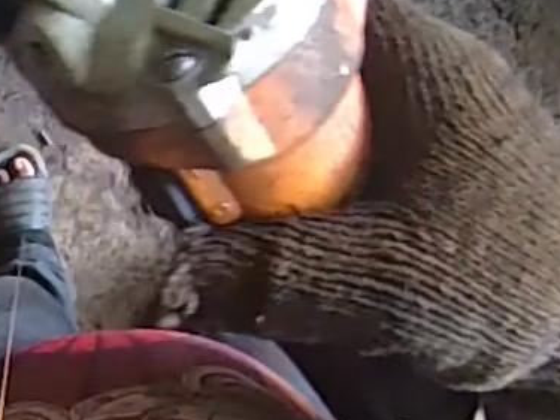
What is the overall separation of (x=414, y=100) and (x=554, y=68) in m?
1.147

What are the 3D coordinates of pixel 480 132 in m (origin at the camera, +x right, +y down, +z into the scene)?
(0.049, -0.019, 0.218)

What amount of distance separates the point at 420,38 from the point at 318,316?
75 mm

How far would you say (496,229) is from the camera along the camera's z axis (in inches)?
8.49

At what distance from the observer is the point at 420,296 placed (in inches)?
8.28

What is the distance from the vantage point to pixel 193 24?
17.3cm

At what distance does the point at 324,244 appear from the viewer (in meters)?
0.212

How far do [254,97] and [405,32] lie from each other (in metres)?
0.058

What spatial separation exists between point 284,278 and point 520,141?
0.226 ft

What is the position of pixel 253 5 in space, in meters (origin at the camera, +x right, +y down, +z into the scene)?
(-0.005, -0.042, 0.173)

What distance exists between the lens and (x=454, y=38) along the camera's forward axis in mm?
228

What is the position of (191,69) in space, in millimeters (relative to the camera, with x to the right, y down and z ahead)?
(-18, -28, 169)

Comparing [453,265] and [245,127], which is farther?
[453,265]

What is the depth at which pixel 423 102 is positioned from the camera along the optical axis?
8.58 inches

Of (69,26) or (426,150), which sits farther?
(426,150)

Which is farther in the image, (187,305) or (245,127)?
(187,305)

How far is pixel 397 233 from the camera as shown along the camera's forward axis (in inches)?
8.39

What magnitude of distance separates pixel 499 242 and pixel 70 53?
0.112 meters

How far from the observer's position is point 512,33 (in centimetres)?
127.6

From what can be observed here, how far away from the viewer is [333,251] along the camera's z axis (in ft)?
0.693
